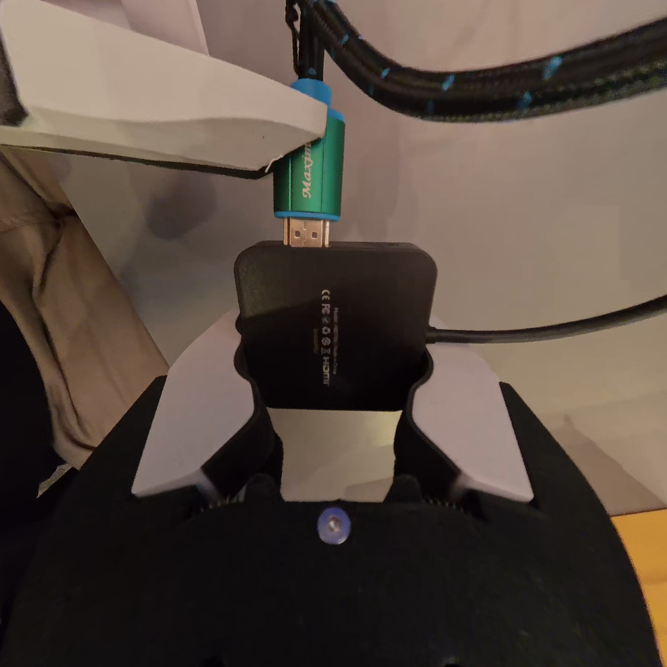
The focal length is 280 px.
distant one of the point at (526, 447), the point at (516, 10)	the point at (516, 10)
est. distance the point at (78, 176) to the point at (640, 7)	31 centimetres
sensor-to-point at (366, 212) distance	17 centimetres
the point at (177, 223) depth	18 centimetres
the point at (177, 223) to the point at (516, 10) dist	21 centimetres
